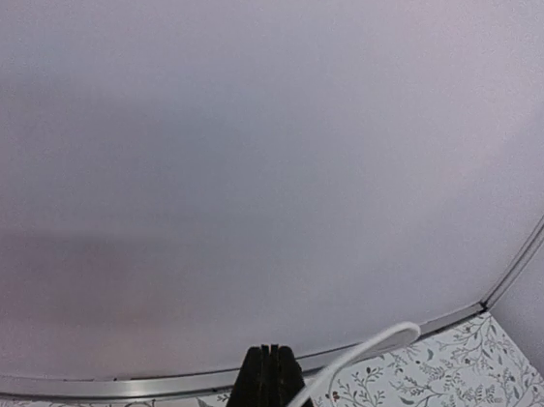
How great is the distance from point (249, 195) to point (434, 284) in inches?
15.07

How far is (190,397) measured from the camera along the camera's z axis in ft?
1.062

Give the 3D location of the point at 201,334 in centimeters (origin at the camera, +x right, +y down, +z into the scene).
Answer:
(-7.2, 13.5, 31.7)

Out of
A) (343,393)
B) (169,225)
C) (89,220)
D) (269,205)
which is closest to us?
(89,220)

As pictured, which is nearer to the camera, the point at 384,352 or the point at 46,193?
the point at 46,193

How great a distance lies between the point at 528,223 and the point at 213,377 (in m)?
0.638

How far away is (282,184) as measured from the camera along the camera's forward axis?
9.31 inches

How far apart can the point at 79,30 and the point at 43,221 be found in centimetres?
12.5

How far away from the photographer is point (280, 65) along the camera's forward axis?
182 mm

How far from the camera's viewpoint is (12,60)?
0.122m

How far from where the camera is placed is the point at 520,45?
240 mm

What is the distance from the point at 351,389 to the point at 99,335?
0.326 m

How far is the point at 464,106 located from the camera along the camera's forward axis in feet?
0.848

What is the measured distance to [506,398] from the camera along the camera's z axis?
0.421 m

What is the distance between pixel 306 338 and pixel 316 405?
0.091m

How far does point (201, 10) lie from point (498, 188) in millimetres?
422

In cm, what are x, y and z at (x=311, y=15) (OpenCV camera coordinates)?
(2.3, -10.8, 16.9)

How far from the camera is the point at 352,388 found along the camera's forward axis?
39.6cm

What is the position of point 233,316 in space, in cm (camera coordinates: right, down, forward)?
(-3.8, 11.4, 31.7)

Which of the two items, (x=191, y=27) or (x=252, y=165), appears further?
(x=252, y=165)

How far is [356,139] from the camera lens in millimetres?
237

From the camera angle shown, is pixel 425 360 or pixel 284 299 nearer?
pixel 284 299

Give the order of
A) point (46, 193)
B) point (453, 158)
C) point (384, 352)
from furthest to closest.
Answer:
point (384, 352)
point (453, 158)
point (46, 193)
